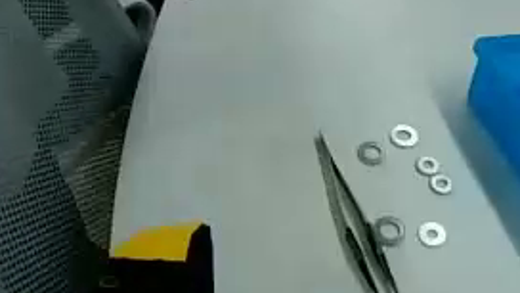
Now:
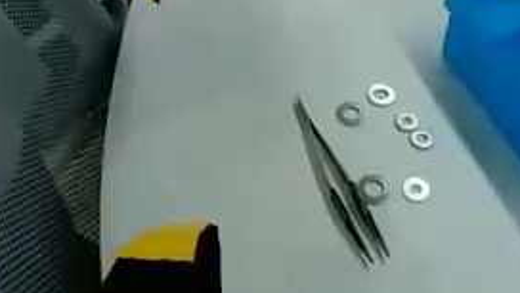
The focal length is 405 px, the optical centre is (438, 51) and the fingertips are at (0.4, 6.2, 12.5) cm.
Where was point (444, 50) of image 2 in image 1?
[470, 95]
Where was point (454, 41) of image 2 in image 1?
[480, 86]
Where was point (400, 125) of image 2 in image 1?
[421, 168]
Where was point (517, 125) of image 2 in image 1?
out of view
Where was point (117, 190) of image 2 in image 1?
[132, 202]
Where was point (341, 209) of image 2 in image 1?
[355, 250]
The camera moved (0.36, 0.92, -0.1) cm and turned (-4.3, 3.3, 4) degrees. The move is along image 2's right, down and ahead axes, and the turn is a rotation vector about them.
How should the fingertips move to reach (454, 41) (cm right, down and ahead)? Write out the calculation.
In image 1: (480, 86)
Lens distortion: too large to triangulate
Depth by eye ≈ 30.3 cm
Right of the camera = (x − centre x) × depth ÷ focal length = (454 − 438) × 30.3 ÷ 405 = 1.2 cm
Down from the camera = (y − centre y) × depth ÷ focal length = (41 − 51) × 30.3 ÷ 405 = -0.7 cm
From the fingertips = (right, down, depth) − fingertips = (1.2, -0.7, 30.3) − (0.4, 6.2, 12.5) = (0.8, -6.9, 17.8) cm
Between the fingers? no
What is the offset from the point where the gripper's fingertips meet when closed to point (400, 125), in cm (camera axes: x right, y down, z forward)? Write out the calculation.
In image 1: (421, 168)
Lens distortion: too large to triangulate
Depth by eye ≈ 26.0 cm
Right of the camera = (x − centre x) × depth ÷ focal length = (400 − 438) × 26.0 ÷ 405 = -2.4 cm
Down from the camera = (y − centre y) × depth ÷ focal length = (125 − 51) × 26.0 ÷ 405 = 4.8 cm
From the fingertips = (right, down, depth) − fingertips = (-2.4, 4.8, 26.0) − (0.4, 6.2, 12.5) = (-2.8, -1.4, 13.5) cm
Between the fingers? no
